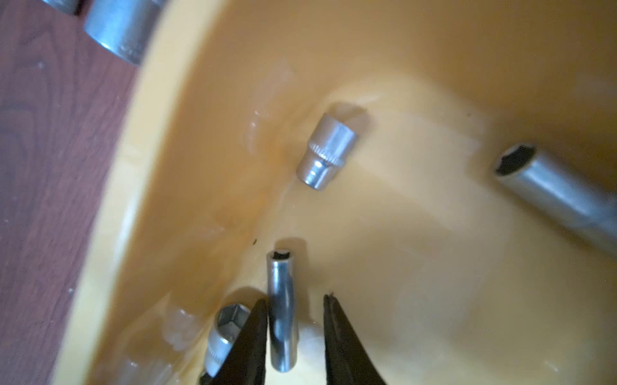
A person faces the camera. To push the short socket at column 333, row 139 toward the long silver socket at column 530, row 171, which way should they slide it, their left or right?
left
Which way would a fan aimed from the long silver socket at column 530, row 171 at the short socket at column 333, row 139 push the air, left or right as seen by the camera?
left
